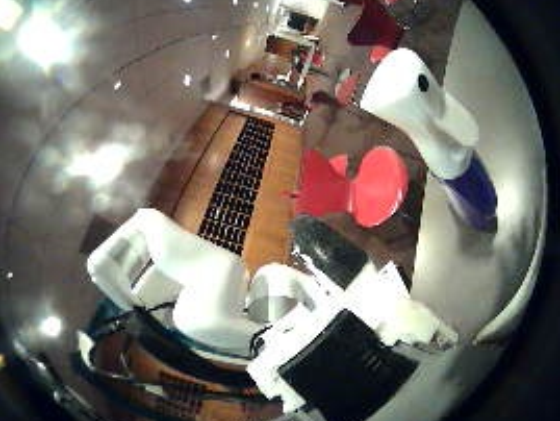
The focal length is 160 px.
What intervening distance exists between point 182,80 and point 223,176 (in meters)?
2.32

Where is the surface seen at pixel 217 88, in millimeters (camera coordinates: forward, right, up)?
(3628, -1778, 3611)

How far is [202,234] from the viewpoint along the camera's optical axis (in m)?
2.79

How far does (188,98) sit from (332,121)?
10.377ft

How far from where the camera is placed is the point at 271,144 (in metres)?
3.91

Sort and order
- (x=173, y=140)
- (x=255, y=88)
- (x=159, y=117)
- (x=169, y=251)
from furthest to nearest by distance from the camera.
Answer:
(x=255, y=88), (x=173, y=140), (x=159, y=117), (x=169, y=251)

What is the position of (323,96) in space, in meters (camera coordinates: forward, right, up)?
(1.223, 0.431, 1.028)

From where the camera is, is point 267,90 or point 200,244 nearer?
point 200,244

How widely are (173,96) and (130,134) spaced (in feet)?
4.14

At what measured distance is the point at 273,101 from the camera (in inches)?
176.61

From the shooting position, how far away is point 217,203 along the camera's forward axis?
10.160 ft

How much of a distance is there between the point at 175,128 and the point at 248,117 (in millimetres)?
2122

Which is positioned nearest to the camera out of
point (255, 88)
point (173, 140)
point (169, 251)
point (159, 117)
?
point (169, 251)

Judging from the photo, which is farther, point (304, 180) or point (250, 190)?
point (250, 190)

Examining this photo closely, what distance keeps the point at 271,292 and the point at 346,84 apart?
6.401ft

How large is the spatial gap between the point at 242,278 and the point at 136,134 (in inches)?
121.87

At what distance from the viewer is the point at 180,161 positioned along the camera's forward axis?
3016 mm

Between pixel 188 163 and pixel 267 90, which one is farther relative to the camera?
pixel 267 90

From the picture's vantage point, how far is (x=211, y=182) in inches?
123.59

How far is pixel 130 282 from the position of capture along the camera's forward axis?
0.612ft

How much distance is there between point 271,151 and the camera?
3.84 meters

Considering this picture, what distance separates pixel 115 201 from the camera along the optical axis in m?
1.79

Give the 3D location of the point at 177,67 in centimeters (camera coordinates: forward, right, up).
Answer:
(188.7, -190.0, 274.2)
